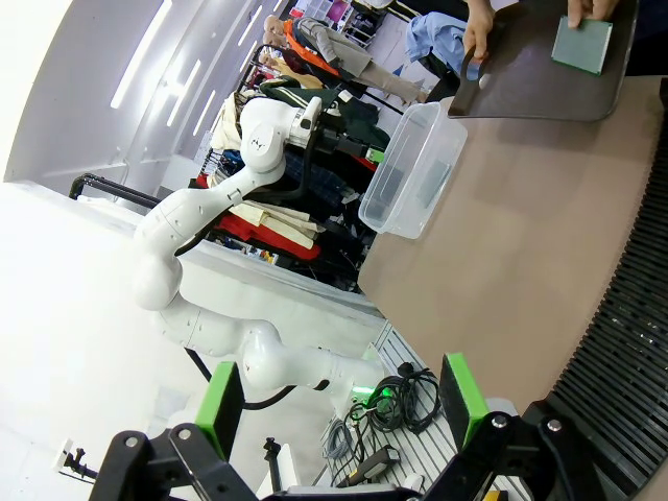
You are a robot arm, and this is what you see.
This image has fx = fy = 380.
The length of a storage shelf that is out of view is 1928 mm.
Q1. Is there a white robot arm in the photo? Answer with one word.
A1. Yes

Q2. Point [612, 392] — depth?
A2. 310 millimeters

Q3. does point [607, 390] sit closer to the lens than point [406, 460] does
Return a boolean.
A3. true

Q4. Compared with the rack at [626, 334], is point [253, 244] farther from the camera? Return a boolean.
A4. true

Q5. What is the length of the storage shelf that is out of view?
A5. The storage shelf is 1928 mm long.

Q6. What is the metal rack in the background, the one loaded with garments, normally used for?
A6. It is normally used for hanging clothes.

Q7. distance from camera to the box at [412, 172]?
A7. 773 millimeters

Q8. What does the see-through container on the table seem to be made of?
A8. It seems to be made of clear plastic.

